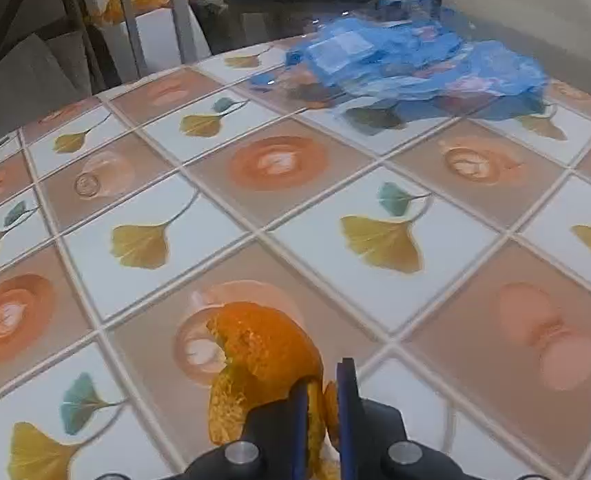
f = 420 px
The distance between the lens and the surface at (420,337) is 172 millimetres.
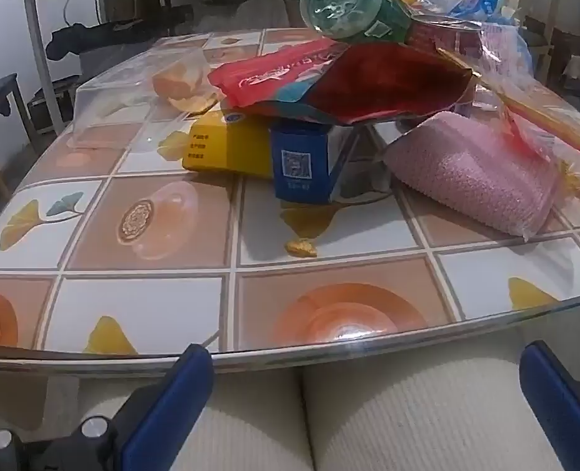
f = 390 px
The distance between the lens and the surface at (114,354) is 152 millimetres.
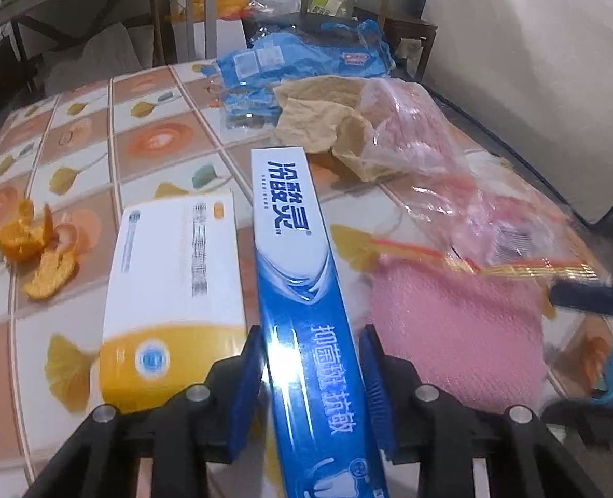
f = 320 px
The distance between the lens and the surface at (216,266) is 146 millimetres.
